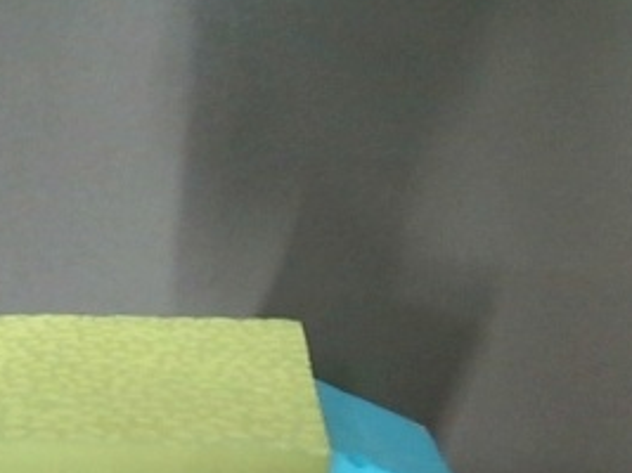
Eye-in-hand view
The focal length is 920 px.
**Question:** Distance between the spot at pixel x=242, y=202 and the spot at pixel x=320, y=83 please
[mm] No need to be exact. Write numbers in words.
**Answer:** Forty-one millimetres

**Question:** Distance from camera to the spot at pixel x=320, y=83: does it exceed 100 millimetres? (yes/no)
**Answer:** Yes

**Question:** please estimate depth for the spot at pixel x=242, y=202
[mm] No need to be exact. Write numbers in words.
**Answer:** Two hundred sixty-eight millimetres

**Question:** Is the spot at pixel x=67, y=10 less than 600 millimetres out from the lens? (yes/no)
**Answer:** Yes

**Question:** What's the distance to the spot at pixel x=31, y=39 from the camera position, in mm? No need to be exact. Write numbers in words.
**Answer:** Two hundred fifty-nine millimetres

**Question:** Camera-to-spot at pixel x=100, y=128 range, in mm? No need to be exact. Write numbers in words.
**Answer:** Two hundred sixty-three millimetres

